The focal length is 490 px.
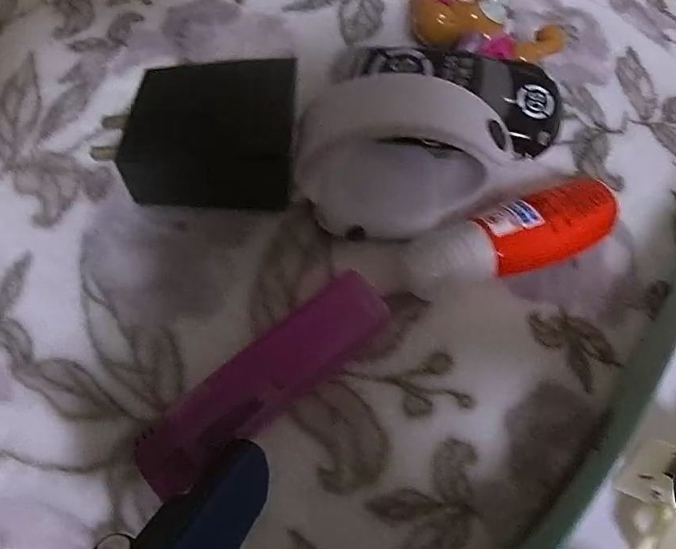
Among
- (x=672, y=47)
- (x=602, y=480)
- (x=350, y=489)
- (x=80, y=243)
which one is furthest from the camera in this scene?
(x=672, y=47)

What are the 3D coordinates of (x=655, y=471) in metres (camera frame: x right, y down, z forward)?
(0.090, 0.059, 0.114)

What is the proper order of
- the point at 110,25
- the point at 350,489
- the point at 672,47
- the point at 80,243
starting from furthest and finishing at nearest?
the point at 672,47 → the point at 110,25 → the point at 80,243 → the point at 350,489

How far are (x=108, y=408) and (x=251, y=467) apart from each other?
0.168 feet

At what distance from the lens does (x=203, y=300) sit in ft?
0.461

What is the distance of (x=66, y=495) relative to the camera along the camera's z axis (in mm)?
114

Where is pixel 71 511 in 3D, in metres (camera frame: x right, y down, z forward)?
(-0.080, 0.062, 0.112)

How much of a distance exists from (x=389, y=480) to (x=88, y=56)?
19.8cm

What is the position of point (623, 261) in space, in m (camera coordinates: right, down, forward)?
(0.105, -0.006, 0.160)

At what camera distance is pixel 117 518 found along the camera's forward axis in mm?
114

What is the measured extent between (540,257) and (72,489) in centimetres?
15.4

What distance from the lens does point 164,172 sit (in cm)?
13.3

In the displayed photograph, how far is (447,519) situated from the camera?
0.121 metres

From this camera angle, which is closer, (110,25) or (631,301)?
(631,301)

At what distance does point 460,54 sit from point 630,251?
98 mm

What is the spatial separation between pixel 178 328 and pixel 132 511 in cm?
5.3

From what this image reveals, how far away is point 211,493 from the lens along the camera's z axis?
0.289ft

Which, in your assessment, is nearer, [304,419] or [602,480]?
[602,480]

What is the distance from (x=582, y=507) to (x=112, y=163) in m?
0.175

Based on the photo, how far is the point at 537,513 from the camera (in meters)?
0.123

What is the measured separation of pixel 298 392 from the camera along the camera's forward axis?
127mm

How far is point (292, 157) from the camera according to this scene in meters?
0.132

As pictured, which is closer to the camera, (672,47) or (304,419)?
(304,419)
